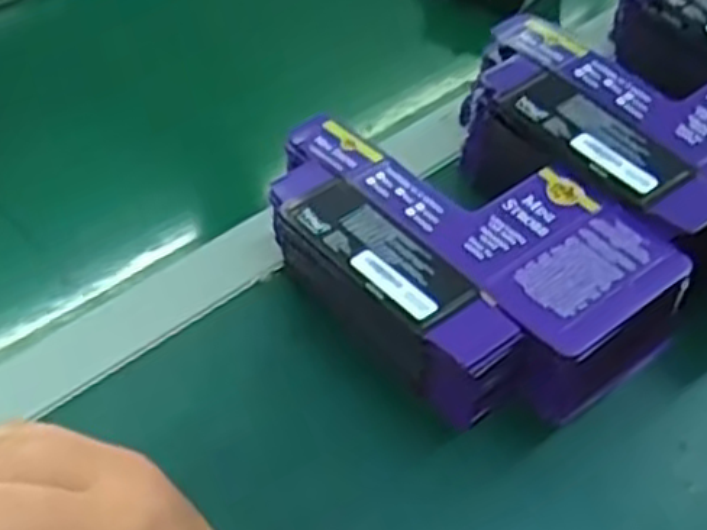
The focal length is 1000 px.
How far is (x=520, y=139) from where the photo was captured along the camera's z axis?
0.576 m

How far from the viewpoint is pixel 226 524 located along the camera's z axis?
0.444 metres

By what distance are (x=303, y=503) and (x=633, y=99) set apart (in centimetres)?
29.2

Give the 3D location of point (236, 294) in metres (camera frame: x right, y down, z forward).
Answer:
(-0.063, 0.016, 0.542)

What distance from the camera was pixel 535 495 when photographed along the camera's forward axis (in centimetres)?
49.1

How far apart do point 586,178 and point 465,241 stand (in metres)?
0.077

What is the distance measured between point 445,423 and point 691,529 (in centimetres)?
12.5

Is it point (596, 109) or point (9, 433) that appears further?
point (596, 109)

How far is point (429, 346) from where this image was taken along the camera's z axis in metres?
0.471

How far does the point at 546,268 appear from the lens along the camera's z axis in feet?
1.645

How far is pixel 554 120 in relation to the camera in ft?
1.830

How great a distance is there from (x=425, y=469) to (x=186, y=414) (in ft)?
0.388

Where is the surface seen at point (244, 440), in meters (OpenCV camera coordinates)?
(-0.052, 0.083, 0.472)

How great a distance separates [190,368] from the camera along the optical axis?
49.8 centimetres

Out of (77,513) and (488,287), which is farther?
(488,287)

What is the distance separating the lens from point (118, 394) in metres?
0.480

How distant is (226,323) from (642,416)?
0.219m

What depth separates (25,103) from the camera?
83.6cm

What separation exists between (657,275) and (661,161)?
70 mm

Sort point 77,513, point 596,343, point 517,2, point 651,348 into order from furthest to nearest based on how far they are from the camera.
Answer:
1. point 517,2
2. point 651,348
3. point 596,343
4. point 77,513

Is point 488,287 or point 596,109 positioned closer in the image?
point 488,287

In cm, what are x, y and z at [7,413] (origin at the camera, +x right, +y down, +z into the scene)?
(-16.7, 7.2, 47.9)

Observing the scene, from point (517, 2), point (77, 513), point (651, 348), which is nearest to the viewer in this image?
point (77, 513)
